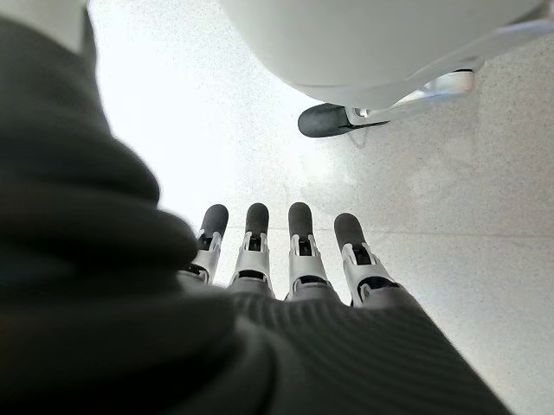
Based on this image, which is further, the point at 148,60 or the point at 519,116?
the point at 148,60

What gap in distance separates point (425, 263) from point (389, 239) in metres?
0.09

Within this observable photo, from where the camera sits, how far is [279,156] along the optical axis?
1.779 feet

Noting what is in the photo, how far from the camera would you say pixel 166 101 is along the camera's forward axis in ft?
1.90

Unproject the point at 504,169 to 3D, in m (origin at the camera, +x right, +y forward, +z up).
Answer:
(0.446, 0.448, 0.071)

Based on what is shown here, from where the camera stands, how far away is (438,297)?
1.758 ft

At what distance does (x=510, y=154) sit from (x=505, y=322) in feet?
1.15

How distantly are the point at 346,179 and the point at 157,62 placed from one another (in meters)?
0.48

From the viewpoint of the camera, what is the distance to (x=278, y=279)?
624mm

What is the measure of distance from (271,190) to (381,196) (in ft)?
0.73

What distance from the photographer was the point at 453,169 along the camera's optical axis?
1.537 feet

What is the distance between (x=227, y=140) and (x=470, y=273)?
1.877 ft

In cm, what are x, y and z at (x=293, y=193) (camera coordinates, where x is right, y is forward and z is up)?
(8.5, 55.9, 3.7)

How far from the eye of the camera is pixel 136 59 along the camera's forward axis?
57.0 cm

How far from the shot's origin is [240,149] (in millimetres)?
565

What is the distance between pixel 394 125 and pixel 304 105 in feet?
0.56

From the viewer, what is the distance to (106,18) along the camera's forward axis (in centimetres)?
56.0

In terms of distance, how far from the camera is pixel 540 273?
0.48 m

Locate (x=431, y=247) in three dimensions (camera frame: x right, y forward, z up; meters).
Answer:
(0.356, 0.512, -0.076)
